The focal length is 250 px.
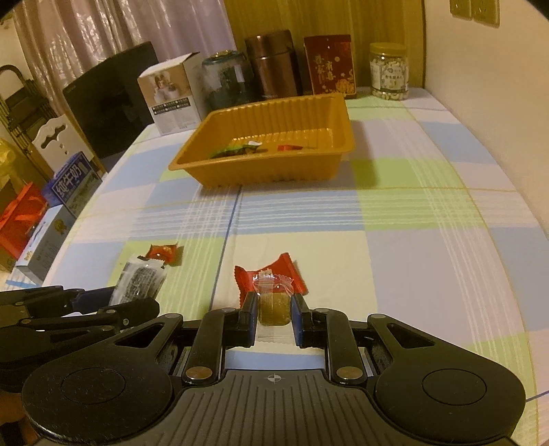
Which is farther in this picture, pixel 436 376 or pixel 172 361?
pixel 172 361

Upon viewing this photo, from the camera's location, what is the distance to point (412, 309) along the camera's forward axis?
0.218m

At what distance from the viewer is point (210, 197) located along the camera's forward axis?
1.296 ft

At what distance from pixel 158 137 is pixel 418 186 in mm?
634

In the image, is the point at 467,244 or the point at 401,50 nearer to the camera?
the point at 467,244

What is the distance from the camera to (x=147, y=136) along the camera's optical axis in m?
0.641

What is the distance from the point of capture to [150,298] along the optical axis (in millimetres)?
184

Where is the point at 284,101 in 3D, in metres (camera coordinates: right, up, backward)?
(0.021, 0.262, -0.442)

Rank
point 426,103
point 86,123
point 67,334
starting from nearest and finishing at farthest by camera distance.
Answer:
point 67,334 < point 426,103 < point 86,123

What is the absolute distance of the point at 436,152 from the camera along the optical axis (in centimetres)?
36.3

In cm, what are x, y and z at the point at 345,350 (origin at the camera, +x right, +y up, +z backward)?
(2.1, -3.3, -6.7)

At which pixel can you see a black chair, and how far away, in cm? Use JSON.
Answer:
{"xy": [110, 100], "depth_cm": 68.3}

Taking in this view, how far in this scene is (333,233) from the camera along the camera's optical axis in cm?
30.0

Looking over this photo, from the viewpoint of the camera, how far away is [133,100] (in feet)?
2.300

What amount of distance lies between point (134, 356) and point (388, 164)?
15.79 inches

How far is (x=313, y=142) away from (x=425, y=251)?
0.280m

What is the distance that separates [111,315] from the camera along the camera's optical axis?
137 millimetres

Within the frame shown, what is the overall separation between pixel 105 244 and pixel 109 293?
0.241 meters
